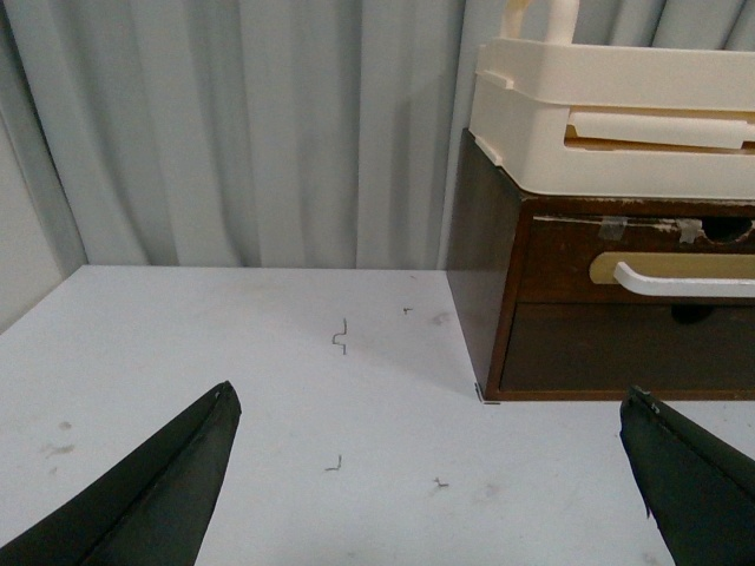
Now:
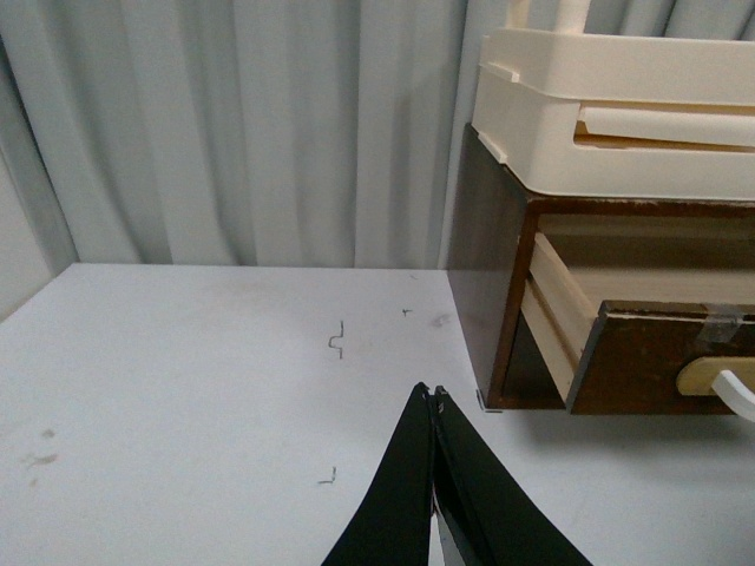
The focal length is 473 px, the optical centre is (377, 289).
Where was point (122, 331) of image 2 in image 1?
[132, 330]
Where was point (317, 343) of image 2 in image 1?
[322, 340]
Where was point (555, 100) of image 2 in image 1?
[546, 106]
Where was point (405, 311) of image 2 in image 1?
[405, 310]
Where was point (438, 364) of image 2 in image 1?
[438, 360]
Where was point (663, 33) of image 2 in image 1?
[651, 41]
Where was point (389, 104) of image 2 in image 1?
[390, 110]
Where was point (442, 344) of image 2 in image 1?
[442, 341]
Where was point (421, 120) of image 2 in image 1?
[420, 125]
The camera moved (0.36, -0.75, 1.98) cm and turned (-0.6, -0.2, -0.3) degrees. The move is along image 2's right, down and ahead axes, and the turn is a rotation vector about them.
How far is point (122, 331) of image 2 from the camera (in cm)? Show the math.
In image 1: (132, 330)
Lens distortion: small
Without the rotation = (132, 330) rotated by (0.6, 0.2, 0.3) degrees = (134, 324)
Disparity in x = 134 - 122 = 12 px
Pixels from centre = 134 - 377 = -243 px
Depth = (focal length * move right - pixels from centre * move ahead) / disparity = (473 * 0.36 - (-243) * 1.98) / 12 = (170.28 - (-481.14)) / 12 = 651.42 / 12 = 54.3 cm
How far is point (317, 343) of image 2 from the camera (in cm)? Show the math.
In image 1: (322, 340)
Lens distortion: small
Without the rotation = (322, 340) rotated by (0.6, 0.2, 0.3) degrees = (323, 335)
Disparity in y = 335 - 343 = -8 px, too small to triangulate
Depth: about 53.6 cm
